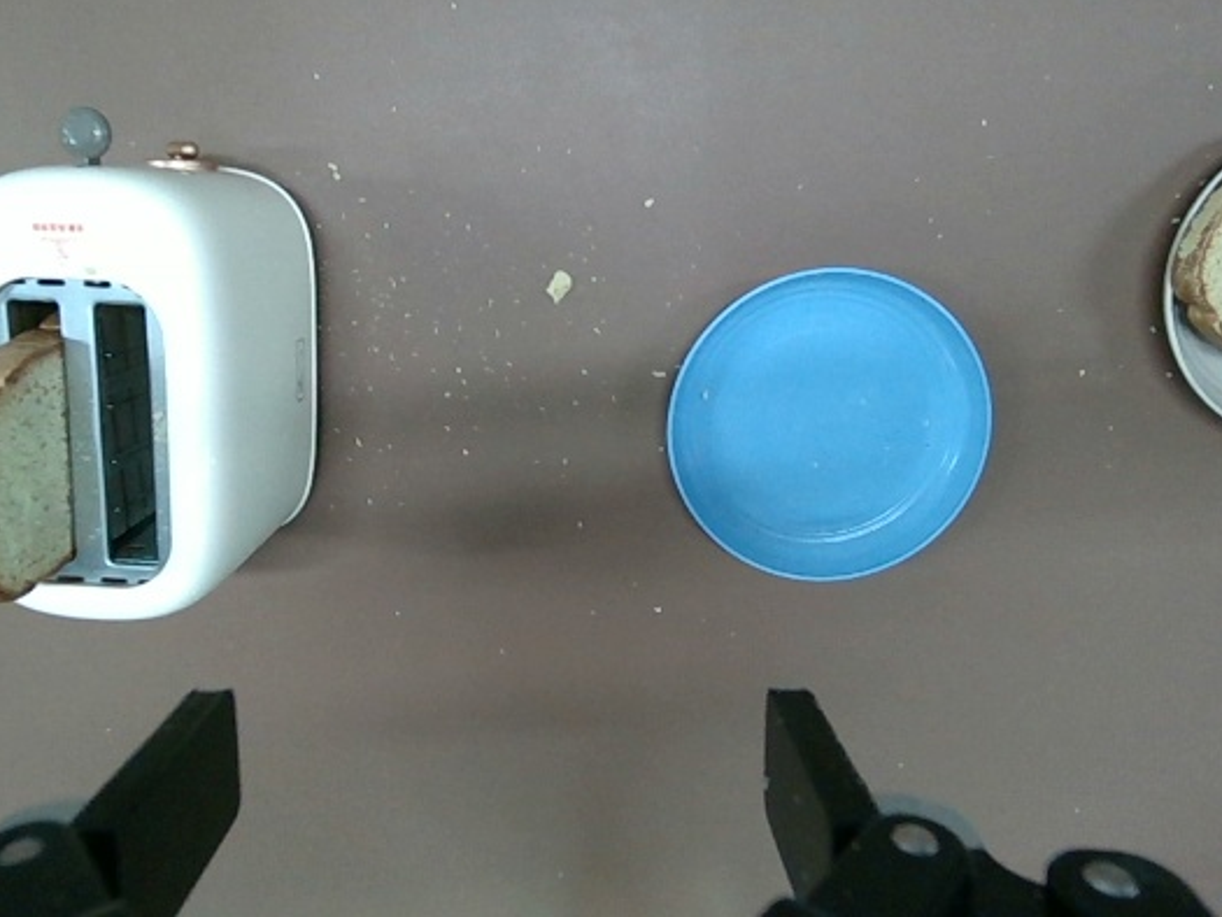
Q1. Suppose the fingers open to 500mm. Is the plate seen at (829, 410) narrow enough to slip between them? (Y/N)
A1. Y

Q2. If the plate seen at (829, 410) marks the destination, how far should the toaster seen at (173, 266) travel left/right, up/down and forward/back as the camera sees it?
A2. 348mm right / 74mm down / 159mm forward

